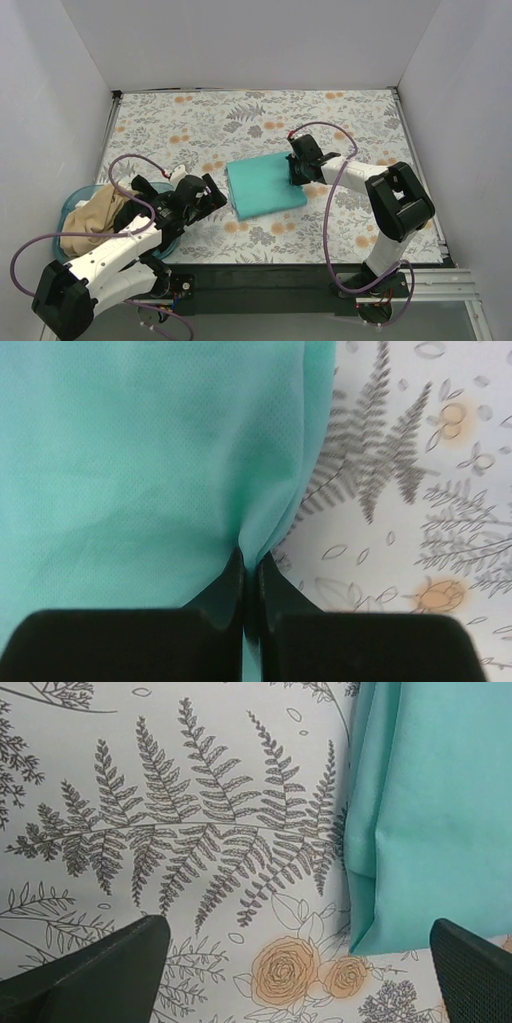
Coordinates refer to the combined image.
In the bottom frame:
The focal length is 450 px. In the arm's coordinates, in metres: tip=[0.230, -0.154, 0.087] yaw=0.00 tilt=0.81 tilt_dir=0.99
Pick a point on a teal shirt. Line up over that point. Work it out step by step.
Teal shirt: at (493, 756)
Spot straight below the gripper: (220, 883)
Offset right in the picture ≈ 0.144 m
Offset up in the picture ≈ 0.059 m
Picture right, in the arm's axes = (cos(yaw), sin(yaw)) = (cos(0.00), sin(0.00)) = (1.000, 0.000)
Picture up, in the arm's axes = (-sin(yaw), cos(yaw)) = (0.000, 1.000)
Move = offset right × picture right + offset up × picture up = 0.144 × (1.000, 0.000) + 0.059 × (0.000, 1.000) = (0.144, 0.059) m
New position = tip + move = (0.230, -0.154) + (0.144, 0.059) = (0.374, -0.095) m
Distance to move = √(0.144² + 0.059²) = 0.156 m
Lined up before the move (within 0.02 m)? 0.156 ≥ 0.02, so no
